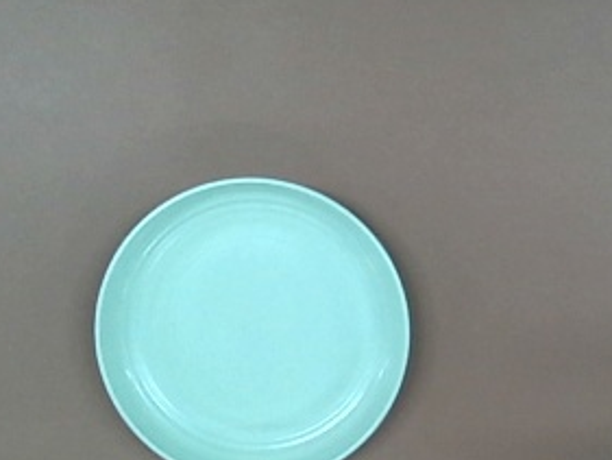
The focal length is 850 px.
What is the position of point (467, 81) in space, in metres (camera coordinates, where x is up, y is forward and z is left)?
(0.095, 0.542, -0.104)

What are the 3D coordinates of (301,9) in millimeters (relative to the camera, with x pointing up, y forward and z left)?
(138, 546, 1)

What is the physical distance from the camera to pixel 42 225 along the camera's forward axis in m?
0.567

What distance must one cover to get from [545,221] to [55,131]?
32.1cm

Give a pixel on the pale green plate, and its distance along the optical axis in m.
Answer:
(255, 334), 0.558 m

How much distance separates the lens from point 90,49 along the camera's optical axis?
557 millimetres

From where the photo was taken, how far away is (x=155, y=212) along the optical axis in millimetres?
535

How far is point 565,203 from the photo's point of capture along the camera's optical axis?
0.542 meters

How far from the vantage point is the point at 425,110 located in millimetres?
545

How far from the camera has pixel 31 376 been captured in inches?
22.62

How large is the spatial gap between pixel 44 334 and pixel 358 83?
0.263 metres

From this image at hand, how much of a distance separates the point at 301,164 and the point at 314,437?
0.179 meters

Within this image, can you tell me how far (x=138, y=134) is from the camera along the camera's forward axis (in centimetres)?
55.9

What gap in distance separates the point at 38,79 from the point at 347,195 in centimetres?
20.8

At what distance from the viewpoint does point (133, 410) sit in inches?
21.74

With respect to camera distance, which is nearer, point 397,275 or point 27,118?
point 397,275
